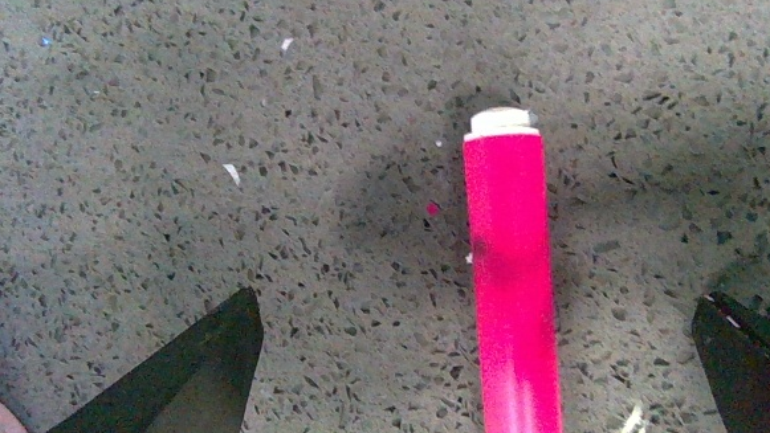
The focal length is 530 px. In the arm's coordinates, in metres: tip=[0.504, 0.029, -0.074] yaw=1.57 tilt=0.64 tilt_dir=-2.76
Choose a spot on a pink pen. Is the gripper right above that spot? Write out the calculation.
Pink pen: pixel (505, 158)
Where the gripper would land: (469, 303)
Gap right in the image: about 0.008 m
Gap up in the image: about 0.029 m
Image right, in the arm's axes = (cos(yaw), sin(yaw)) = (cos(1.57), sin(1.57)) = (0.001, 1.000)
Image up, in the arm's axes = (-sin(yaw), cos(yaw)) = (-1.000, 0.001)
Move = gap right * image right + gap up * image up = 0.008 * (0.001, 1.000) + 0.029 * (-1.000, 0.001) = (-0.029, 0.008) m
Target = tip + move = (0.504, 0.029) + (-0.029, 0.008) = (0.475, 0.037) m
Distance to move = sqrt((-0.029)^2 + 0.008^2) = 0.030 m
Lined up (within 0.02 m)? 0.030 >= 0.02, so no
